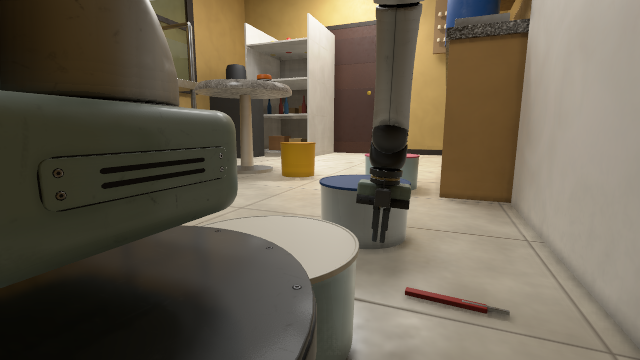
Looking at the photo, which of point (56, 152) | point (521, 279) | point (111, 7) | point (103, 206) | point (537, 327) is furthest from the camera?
point (521, 279)

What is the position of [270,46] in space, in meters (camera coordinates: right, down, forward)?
(-0.737, -1.987, 4.593)

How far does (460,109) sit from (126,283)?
1.75m

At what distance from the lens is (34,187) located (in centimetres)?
13.9

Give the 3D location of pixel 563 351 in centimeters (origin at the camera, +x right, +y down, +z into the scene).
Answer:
(42.2, 29.7, 53.5)

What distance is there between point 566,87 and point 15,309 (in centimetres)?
128.7

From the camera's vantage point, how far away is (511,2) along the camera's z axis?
3383mm

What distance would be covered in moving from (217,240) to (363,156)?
440.9 cm

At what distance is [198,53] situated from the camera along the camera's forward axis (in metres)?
4.91

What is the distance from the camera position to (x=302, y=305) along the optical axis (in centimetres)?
24.2

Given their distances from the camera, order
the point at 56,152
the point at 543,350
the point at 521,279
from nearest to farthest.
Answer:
the point at 56,152 < the point at 543,350 < the point at 521,279

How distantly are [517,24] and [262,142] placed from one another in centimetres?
359.9

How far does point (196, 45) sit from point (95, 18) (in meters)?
5.39

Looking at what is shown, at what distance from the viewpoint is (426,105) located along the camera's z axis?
4.95 m

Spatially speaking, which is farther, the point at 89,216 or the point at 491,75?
the point at 491,75

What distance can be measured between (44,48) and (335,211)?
0.88 metres

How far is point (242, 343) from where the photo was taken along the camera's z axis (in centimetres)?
19.8

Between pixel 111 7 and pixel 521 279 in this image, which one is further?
pixel 521 279

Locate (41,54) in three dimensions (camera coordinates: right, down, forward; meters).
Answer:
(-0.168, -0.076, 0.186)

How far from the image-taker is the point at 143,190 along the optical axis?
7.39 inches

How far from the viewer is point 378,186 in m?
0.65

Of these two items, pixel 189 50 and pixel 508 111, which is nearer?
pixel 508 111

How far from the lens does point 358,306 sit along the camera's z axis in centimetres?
66.9
